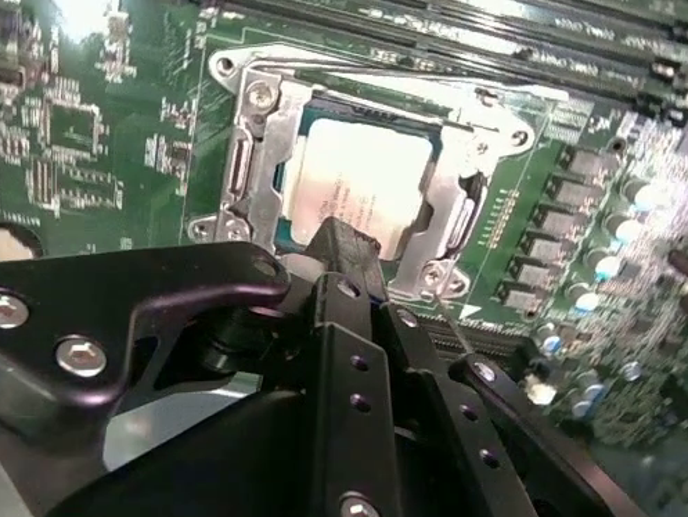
Tell me the distance between the camera and the point at (133, 496). I need it in centimetres. Roughly is fine. 6 cm
The point at (373, 474) to the cpu @ (361, 173), how far, in centimetres? Roughly is fine. 12 cm
I want to know how far the point at (384, 322) is from the point at (244, 132). I need it in centimetres. Roughly is fine. 8 cm
Tell which is farther away: the point at (583, 179) or the point at (373, 474). The point at (583, 179)
